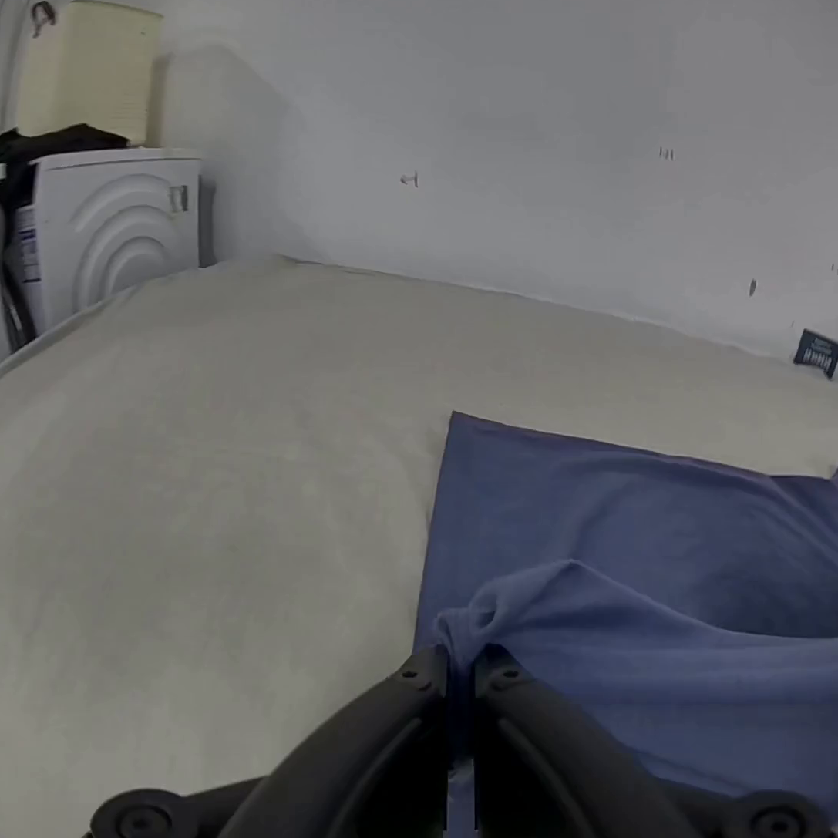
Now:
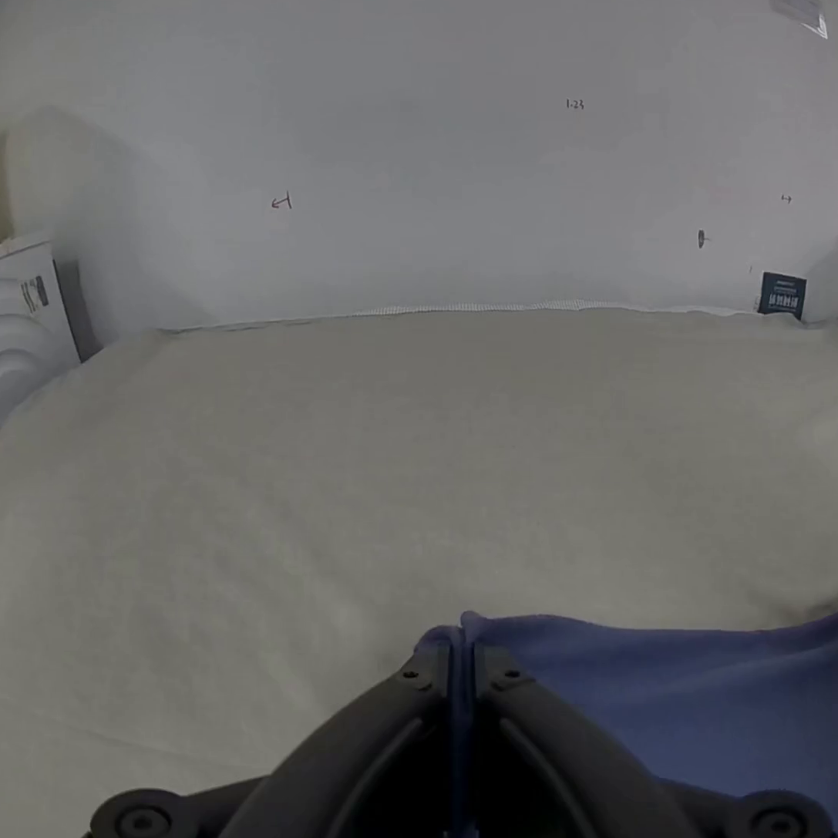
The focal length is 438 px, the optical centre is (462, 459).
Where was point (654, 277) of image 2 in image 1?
[705, 311]
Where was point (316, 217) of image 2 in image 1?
[434, 198]
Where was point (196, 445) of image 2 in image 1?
[329, 328]
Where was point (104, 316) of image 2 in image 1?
[226, 235]
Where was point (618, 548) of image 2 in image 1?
[621, 437]
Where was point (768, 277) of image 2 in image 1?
[807, 335]
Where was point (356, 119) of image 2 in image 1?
[485, 125]
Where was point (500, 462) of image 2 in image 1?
[551, 381]
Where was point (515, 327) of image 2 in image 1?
[579, 319]
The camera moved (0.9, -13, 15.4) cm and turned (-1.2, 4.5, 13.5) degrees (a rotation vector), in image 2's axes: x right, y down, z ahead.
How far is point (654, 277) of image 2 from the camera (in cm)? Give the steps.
Match in image 1: (705, 311)
Lens distortion: too large to triangulate
Depth ≈ 94.2 cm
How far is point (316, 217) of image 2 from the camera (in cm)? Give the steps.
Match in image 1: (434, 198)
Lens distortion: too large to triangulate
Depth ≈ 83.3 cm
